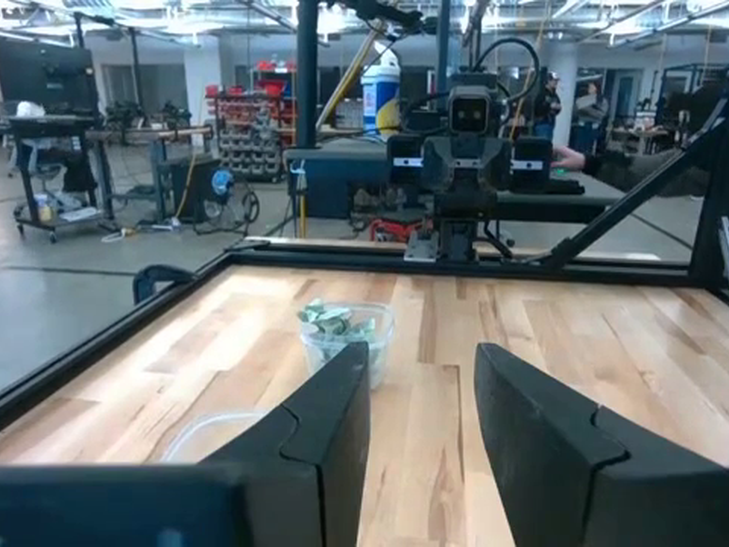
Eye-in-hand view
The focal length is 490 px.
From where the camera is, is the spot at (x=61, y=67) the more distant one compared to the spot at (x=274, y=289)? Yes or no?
yes
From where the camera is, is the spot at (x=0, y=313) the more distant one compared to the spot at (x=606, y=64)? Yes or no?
no
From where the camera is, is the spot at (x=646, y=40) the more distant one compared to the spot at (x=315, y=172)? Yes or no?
yes
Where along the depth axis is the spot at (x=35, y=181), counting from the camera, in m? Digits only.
3.58
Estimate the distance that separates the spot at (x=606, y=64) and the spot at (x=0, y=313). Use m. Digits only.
3.80
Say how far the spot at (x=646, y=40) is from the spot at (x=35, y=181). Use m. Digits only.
4.37
